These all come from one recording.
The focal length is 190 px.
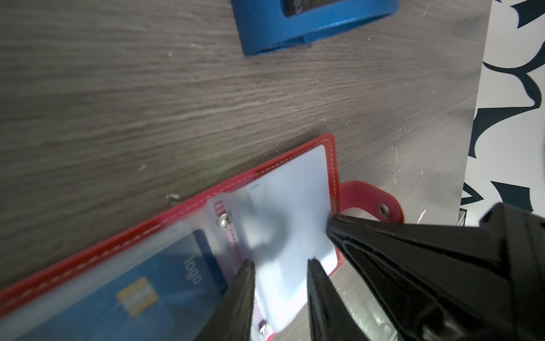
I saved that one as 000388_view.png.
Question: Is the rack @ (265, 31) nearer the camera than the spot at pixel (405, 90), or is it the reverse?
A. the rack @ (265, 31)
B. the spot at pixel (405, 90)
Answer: A

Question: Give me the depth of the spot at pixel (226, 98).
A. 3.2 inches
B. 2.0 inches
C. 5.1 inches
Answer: A

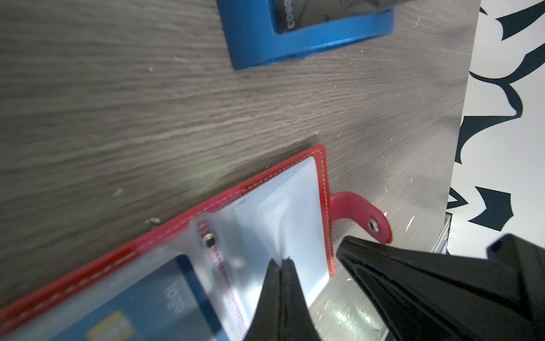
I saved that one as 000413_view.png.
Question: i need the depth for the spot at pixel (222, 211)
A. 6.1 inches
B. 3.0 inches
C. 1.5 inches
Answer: B

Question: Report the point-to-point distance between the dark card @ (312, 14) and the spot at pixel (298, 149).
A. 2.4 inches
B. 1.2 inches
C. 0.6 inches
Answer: A

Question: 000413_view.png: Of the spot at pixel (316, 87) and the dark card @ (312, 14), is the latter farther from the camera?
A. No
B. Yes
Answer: A

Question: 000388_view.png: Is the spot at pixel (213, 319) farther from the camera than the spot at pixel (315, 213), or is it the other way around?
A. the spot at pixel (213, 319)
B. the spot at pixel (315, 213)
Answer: B

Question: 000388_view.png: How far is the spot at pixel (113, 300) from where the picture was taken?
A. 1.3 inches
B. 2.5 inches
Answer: B

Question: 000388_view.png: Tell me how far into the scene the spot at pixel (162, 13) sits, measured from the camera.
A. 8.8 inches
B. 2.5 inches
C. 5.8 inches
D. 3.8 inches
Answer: B

